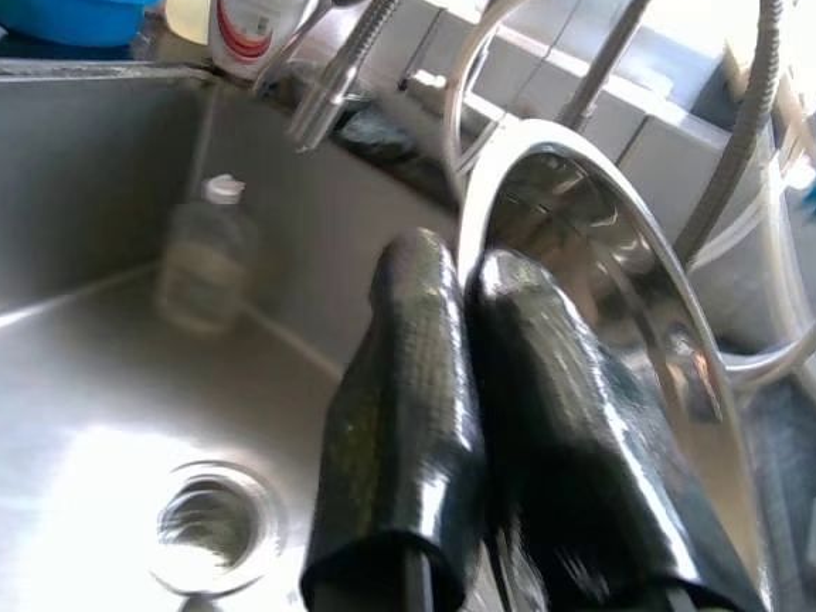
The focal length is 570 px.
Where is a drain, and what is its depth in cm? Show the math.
Position in the image: (218, 520)
Edges: (158, 523), (282, 537)
Size in pixels = √((282 - 158)² + (537 - 523)²) = 125 px
Real size ≈ 9.2 cm
Distance = focal length × real size / size in pixels = 570 × 9.2 / 125 = 42.0 cm
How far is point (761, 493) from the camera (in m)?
0.296
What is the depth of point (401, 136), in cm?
51.7
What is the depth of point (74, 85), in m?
0.434
